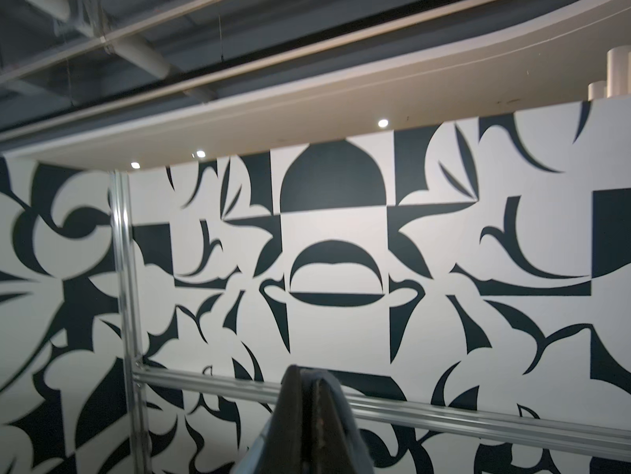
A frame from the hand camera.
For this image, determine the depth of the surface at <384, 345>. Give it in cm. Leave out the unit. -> 53.3
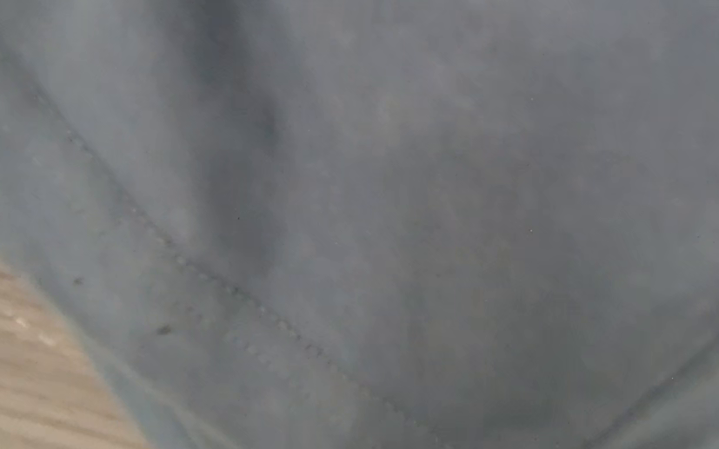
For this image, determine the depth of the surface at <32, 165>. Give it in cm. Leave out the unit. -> 10.0
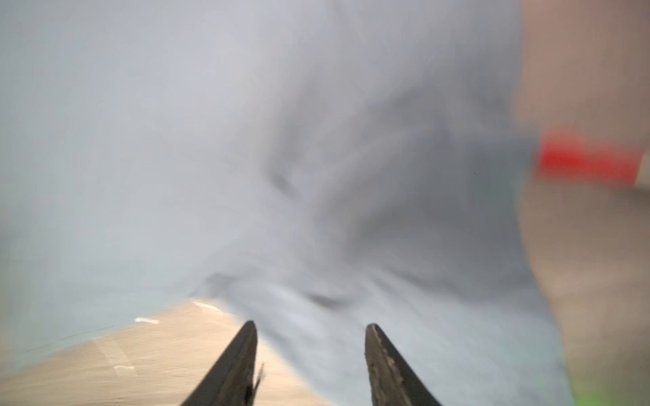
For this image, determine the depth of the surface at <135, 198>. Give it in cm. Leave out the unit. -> 22.5
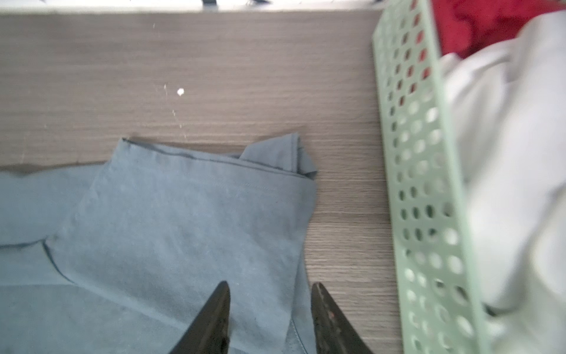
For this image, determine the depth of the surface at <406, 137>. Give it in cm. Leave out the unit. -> 16.2
